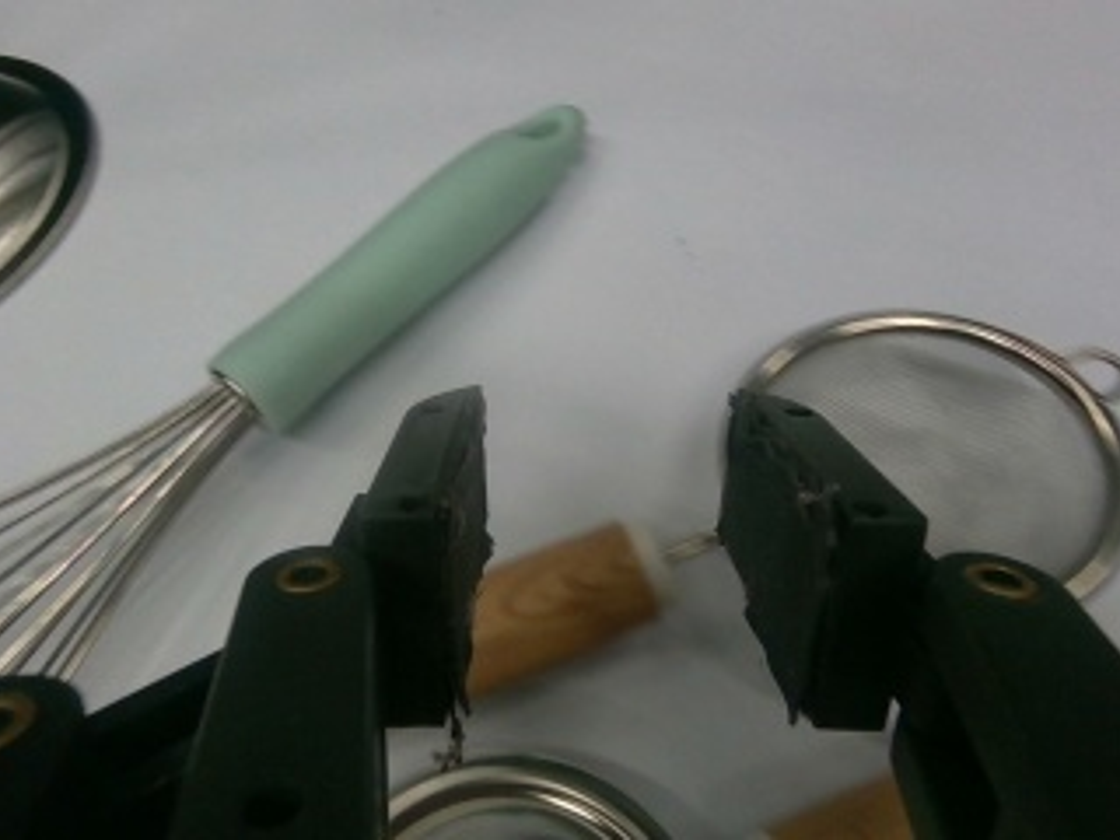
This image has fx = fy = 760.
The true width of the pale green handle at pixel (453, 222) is 0.9 in.
